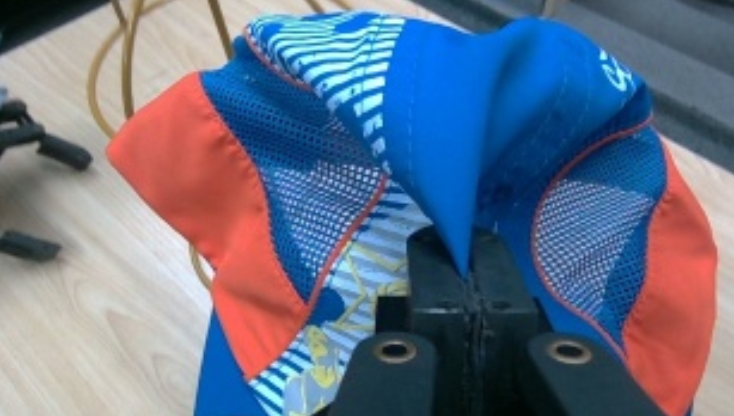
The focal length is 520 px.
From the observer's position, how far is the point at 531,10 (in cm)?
158.6

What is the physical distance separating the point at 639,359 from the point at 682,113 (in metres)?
1.47

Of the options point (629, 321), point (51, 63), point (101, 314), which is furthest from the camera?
point (51, 63)

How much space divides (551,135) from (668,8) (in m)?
1.85

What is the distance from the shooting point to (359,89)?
0.331ft

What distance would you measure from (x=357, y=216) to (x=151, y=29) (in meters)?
0.59

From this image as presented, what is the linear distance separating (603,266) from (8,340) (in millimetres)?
439

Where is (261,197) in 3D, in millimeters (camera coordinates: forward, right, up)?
(136, -27, 3)

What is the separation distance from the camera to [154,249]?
0.45 meters

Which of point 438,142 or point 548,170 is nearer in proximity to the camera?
point 438,142

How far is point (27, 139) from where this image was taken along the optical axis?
0.46 metres

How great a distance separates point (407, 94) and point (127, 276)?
0.40 meters

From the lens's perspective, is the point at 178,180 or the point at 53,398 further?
the point at 53,398

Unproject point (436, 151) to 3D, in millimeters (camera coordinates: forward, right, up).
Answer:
(95, 13, 10)

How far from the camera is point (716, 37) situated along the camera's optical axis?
1.52 m

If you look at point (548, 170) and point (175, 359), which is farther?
point (175, 359)

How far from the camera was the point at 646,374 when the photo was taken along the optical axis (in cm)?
11.9

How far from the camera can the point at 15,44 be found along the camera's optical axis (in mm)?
1585

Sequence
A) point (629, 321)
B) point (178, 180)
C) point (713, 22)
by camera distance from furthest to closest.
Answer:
point (713, 22)
point (178, 180)
point (629, 321)

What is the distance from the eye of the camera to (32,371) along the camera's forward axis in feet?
1.27

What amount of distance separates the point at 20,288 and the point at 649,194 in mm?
465

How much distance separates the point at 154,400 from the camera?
37.1 cm

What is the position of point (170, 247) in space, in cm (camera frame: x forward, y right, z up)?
(44.6, -16.3, -3.3)
